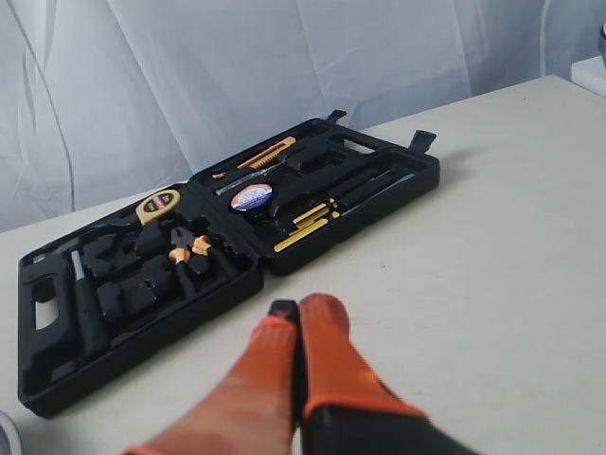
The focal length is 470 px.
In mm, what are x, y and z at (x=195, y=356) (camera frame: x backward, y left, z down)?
(-383, 87, 121)

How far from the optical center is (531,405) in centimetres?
27.6

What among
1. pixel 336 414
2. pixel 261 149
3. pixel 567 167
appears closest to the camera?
pixel 336 414

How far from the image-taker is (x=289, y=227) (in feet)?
1.544

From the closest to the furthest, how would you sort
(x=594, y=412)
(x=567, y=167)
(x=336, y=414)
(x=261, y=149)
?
(x=336, y=414), (x=594, y=412), (x=567, y=167), (x=261, y=149)

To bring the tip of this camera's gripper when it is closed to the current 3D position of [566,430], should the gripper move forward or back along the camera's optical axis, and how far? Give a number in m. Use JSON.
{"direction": "forward", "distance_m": 0.139}

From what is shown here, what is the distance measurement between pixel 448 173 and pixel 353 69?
252 millimetres

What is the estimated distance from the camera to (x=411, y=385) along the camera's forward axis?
309 millimetres

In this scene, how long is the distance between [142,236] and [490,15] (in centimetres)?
55.5

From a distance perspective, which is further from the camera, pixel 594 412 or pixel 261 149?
pixel 261 149

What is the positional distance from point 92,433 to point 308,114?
0.500 meters

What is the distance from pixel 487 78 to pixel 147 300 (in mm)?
577

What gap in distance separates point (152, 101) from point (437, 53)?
42.0 centimetres

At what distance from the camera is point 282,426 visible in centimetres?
6.5

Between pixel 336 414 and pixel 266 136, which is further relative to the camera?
pixel 266 136

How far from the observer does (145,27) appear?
0.631m

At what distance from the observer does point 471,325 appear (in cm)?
33.5

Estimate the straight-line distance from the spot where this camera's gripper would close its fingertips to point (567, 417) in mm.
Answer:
226

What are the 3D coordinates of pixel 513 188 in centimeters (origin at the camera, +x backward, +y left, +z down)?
(-45.4, -20.5, -2.0)

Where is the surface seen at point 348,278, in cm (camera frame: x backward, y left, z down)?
(-41.3, -4.2, 6.2)

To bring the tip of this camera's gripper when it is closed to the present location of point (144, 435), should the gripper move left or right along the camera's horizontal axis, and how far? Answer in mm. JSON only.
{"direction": "left", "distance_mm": 111}

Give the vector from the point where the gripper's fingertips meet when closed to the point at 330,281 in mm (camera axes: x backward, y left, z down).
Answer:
(-295, -27, 33)

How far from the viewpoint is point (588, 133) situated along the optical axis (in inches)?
19.48

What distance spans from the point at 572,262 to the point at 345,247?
188 millimetres

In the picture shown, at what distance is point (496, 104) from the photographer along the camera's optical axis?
0.609m

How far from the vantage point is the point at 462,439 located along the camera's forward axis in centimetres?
27.2
